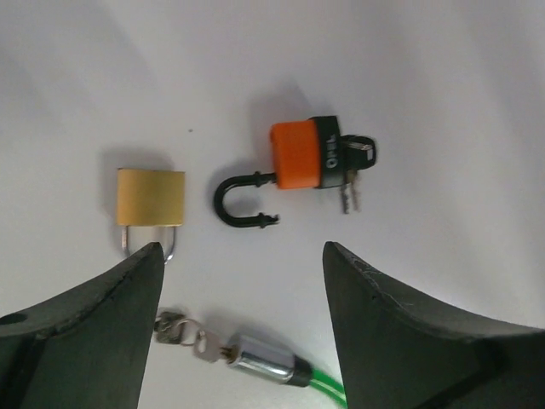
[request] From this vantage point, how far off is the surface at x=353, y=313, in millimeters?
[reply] 110
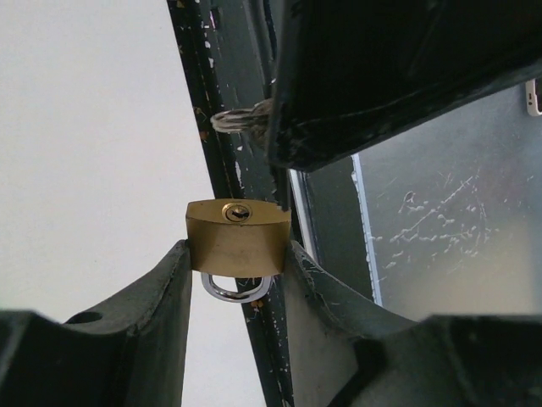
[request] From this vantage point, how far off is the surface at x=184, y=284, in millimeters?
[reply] 110
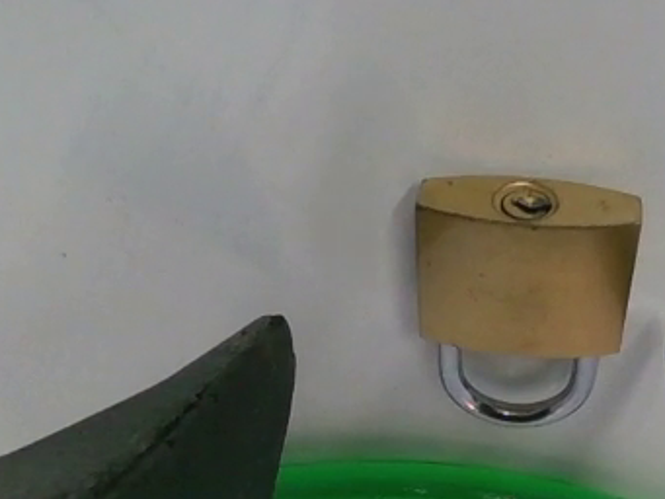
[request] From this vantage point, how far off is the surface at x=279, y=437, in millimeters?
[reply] 144
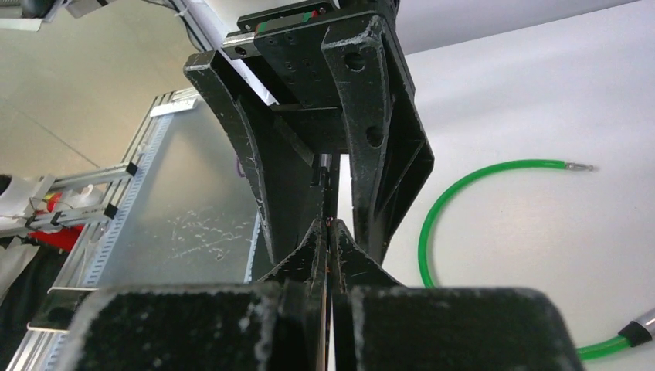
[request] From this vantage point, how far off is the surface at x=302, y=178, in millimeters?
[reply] 211
